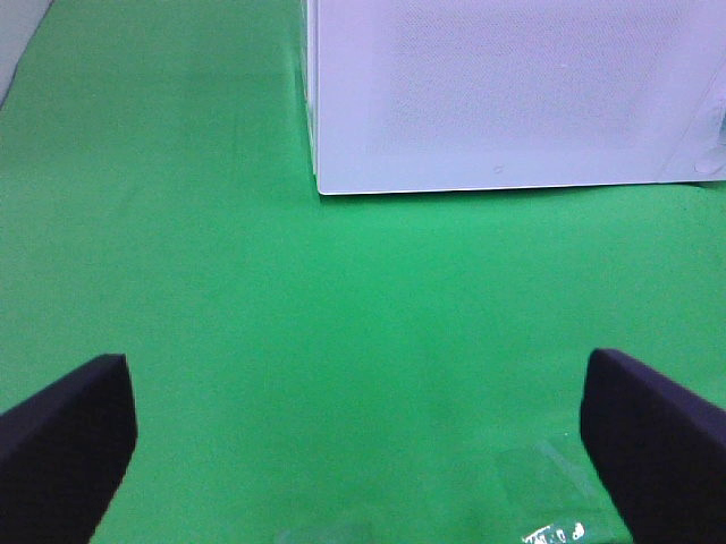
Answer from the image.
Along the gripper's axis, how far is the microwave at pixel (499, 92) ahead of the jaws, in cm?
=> About 36.8 cm along the axis.
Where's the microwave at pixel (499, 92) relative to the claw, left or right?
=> Confirmed: right.
